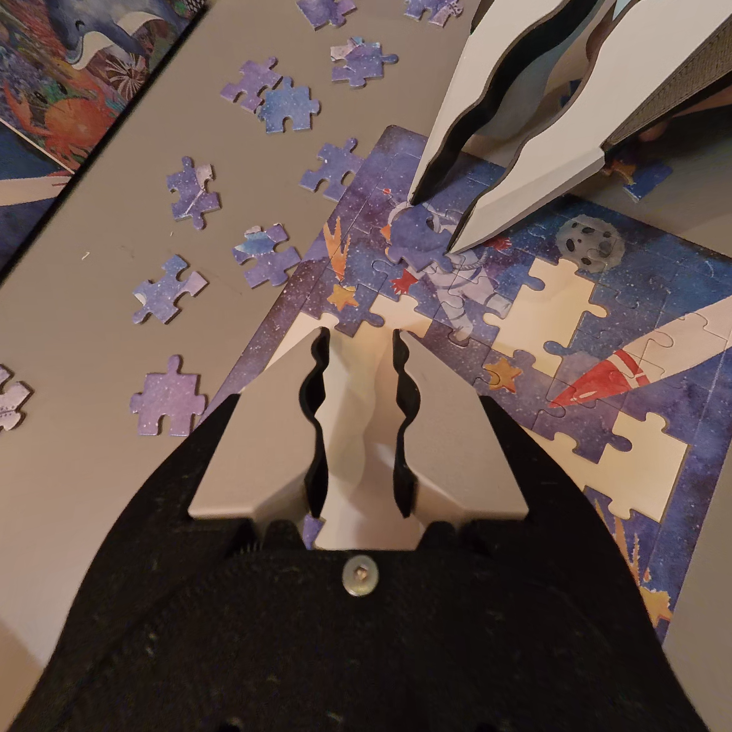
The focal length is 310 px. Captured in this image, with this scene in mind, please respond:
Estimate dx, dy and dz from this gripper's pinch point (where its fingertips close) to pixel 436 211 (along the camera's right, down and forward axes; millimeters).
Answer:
(39, -70, 15)

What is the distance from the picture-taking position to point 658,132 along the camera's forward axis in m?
0.14

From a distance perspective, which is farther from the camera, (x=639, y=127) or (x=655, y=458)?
(x=655, y=458)

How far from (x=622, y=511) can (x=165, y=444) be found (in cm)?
21.1

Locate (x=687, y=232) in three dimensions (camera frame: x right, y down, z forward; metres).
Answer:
(0.164, -0.068, 0.157)

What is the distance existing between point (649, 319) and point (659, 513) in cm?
8.8

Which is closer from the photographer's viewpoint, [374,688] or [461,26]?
[374,688]

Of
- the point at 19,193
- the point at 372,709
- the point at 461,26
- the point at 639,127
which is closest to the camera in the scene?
the point at 372,709

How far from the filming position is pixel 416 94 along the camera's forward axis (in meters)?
0.18

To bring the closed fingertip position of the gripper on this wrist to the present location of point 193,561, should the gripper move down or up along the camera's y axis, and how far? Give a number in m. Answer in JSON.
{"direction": "down", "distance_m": 0.050}

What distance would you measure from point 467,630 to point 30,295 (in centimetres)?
24.9

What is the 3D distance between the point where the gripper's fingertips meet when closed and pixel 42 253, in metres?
0.19

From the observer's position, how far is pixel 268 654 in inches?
1.65

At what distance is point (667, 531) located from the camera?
13.0 centimetres

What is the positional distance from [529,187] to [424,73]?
12.9cm

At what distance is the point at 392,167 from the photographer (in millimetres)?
175

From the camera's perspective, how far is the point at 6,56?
151 millimetres

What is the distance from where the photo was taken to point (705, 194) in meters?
0.16

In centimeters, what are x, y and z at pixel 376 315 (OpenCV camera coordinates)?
(0.5, -2.6, 15.7)

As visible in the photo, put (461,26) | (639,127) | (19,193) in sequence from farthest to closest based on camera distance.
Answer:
(461,26), (19,193), (639,127)

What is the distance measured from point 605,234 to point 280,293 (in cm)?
17.2

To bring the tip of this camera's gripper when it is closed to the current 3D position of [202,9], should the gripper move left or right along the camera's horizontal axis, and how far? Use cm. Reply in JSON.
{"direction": "left", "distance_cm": 11.1}

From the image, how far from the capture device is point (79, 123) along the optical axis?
17.6 cm

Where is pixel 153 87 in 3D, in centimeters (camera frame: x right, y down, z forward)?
(-13.6, -17.9, 19.7)

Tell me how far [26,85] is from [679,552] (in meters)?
0.38

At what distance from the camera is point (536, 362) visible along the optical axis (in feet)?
0.49

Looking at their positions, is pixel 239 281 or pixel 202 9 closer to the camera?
pixel 239 281
